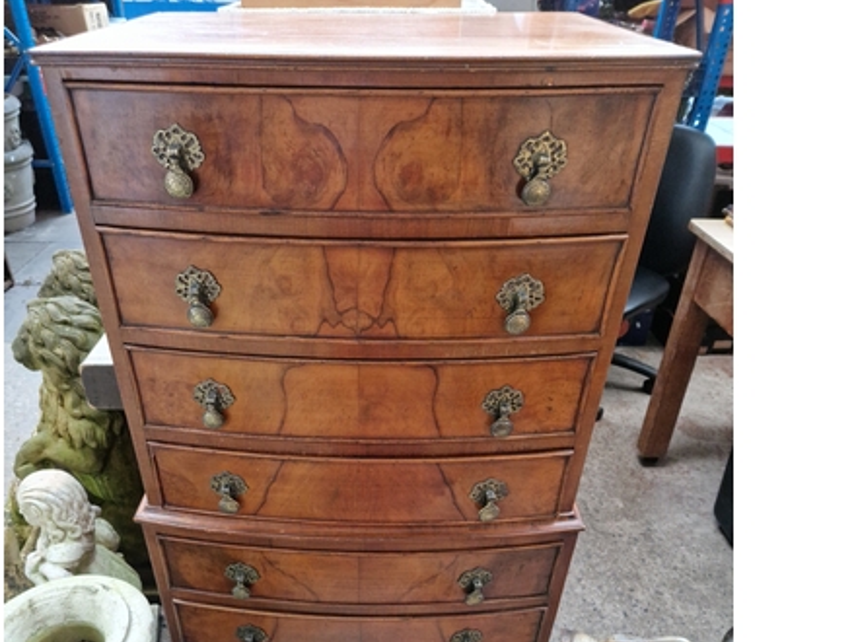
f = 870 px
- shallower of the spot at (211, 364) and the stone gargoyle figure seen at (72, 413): the spot at (211, 364)
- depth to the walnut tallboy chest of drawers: 1134 mm
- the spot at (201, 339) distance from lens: 1140 mm
